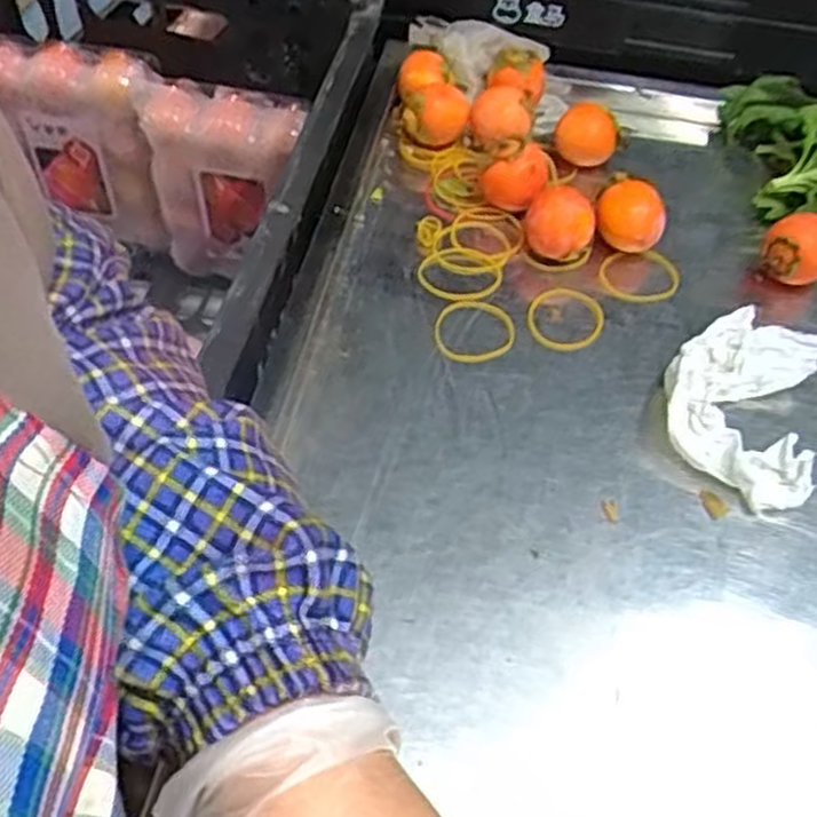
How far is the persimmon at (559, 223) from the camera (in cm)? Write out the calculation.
Endpoints: (559, 184), (559, 263)
Physical span ~ 4.8 cm
Span in the image = 263 - 184 = 79 px
Focal length ~ 860 px
Depth = focal length * physical span / span in the image = 860 * 4.8 / 79 = 52.3 cm
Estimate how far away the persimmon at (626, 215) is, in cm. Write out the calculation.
Endpoints: (630, 178), (630, 254)
Physical span ~ 4.8 cm
Span in the image = 254 - 178 = 76 px
Depth = focal length * physical span / span in the image = 860 * 4.8 / 76 = 54.3 cm
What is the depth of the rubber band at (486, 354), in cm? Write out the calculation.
Endpoints: (433, 332), (515, 332)
Physical span ~ 4.9 cm
Span in the image = 515 - 433 = 82 px
Depth = focal length * physical span / span in the image = 860 * 4.9 / 82 = 51.4 cm
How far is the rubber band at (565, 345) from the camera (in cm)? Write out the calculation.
Endpoints: (526, 319), (605, 319)
Physical span ~ 4.8 cm
Span in the image = 605 - 526 = 79 px
Depth = focal length * physical span / span in the image = 860 * 4.8 / 79 = 52.3 cm
